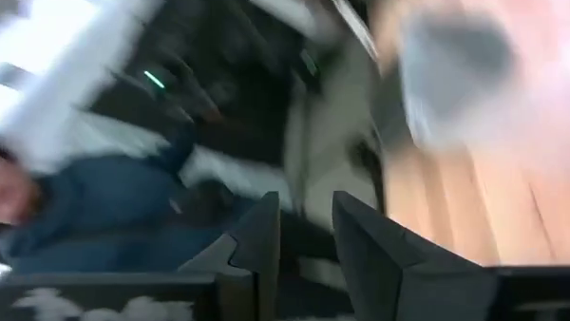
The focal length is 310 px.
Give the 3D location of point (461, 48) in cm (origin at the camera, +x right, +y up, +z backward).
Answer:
(19.5, 12.4, -33.8)

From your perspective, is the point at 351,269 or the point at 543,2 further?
the point at 543,2

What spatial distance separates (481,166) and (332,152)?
1789mm

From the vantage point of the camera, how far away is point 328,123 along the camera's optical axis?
7.730ft

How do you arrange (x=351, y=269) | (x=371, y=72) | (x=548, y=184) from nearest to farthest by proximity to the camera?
(x=351, y=269) → (x=548, y=184) → (x=371, y=72)

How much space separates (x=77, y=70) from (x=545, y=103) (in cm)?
223.8

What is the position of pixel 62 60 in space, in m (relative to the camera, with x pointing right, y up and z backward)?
(-1.360, 0.612, -1.847)

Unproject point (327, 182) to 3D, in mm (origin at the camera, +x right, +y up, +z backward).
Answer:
(277, -145, -2037)

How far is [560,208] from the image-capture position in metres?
0.27

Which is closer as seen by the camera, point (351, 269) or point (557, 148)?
point (351, 269)

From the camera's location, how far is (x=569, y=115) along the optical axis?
0.28m

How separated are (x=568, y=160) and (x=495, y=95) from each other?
0.11 metres

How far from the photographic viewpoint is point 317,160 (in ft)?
7.50

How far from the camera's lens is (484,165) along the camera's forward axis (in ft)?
1.11

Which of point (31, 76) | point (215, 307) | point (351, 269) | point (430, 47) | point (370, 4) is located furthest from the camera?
point (31, 76)

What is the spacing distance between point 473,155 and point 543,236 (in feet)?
0.37

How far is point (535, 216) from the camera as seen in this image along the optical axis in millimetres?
279

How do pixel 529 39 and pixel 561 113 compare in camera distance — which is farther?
pixel 529 39

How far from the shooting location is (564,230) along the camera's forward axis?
0.843ft

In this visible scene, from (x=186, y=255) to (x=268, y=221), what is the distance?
45.2 centimetres

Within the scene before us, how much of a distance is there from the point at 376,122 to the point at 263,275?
0.49 metres

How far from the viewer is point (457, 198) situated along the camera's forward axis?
35.4 centimetres

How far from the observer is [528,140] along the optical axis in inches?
12.07
